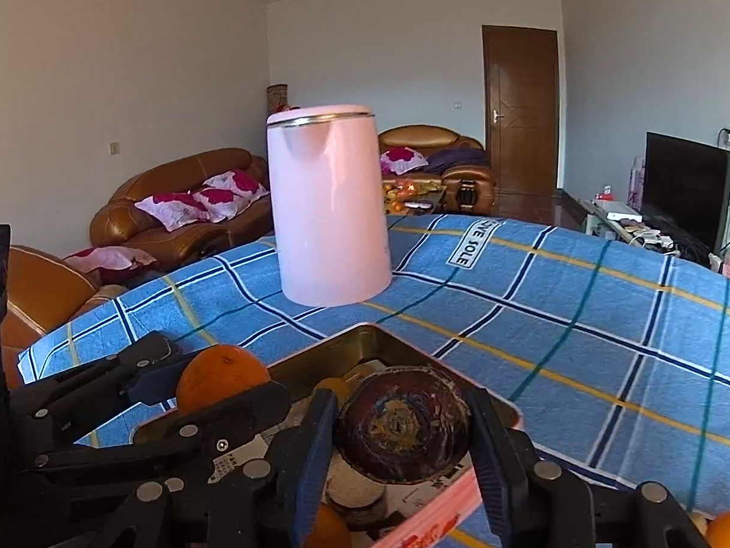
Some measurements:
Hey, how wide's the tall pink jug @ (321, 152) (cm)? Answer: Around 12.3 cm across.
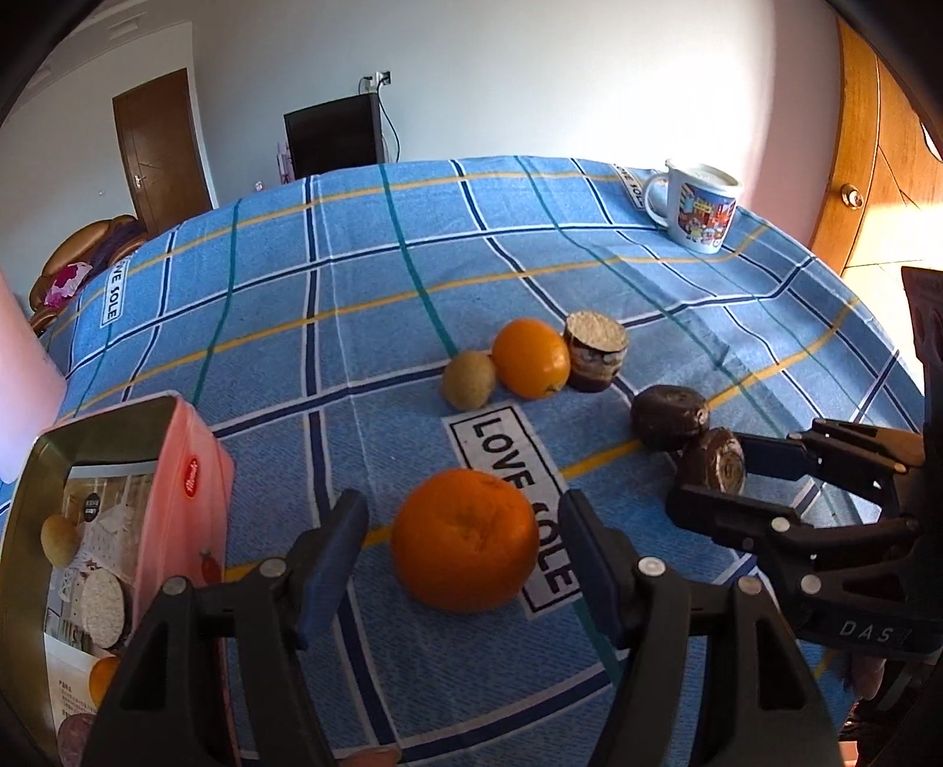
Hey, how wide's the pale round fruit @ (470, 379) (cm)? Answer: Around 2.4 cm across.
